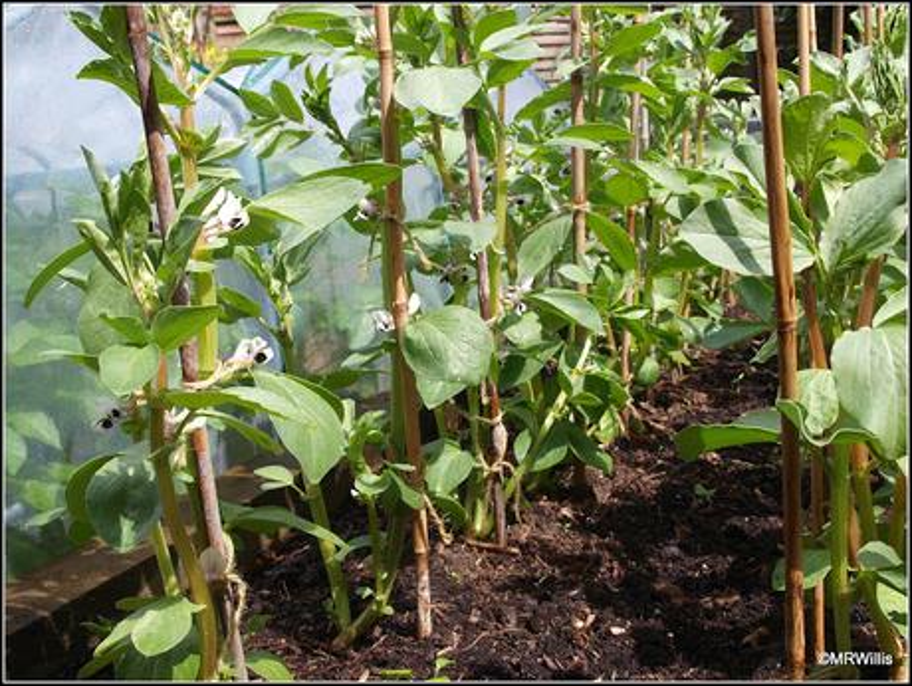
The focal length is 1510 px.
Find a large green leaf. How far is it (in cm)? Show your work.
Location: (875, 383)
Edges: (863, 330), (891, 458)
Apparent size = sqrt((891 - 863)^2 + (458 - 330)^2) = 131 px
Physical size: about 12.4 cm
Distance from the camera = focal length * physical size / apparent size = 1510 * 12.4 / 131 = 142.9 cm
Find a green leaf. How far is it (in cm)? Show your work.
Location: (736, 238)
Edges: (686, 219), (807, 266)
Apparent size = sqrt((807 - 686)^2 + (266 - 219)^2) = 130 px
Physical size: about 13.5 cm
Distance from the camera = focal length * physical size / apparent size = 1510 * 13.5 / 130 = 156.8 cm
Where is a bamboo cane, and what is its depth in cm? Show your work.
Location: (815, 338)
Edges: (803, 4), (821, 659)
Apparent size = sqrt((821 - 803)^2 + (659 - 4)^2) = 655 px
Physical size: about 68.5 cm
Distance from the camera = focal length * physical size / apparent size = 1510 * 68.5 / 655 = 157.9 cm
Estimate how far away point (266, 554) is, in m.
2.208
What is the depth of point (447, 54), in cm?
188.7
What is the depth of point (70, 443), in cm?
215.6
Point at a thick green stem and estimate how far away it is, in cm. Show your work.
Location: (839, 548)
Edges: (837, 447), (841, 651)
Apparent size = sqrt((841 - 837)^2 + (651 - 447)^2) = 204 px
Physical size: about 21.6 cm
Distance from the camera = focal length * physical size / apparent size = 1510 * 21.6 / 204 = 159.9 cm
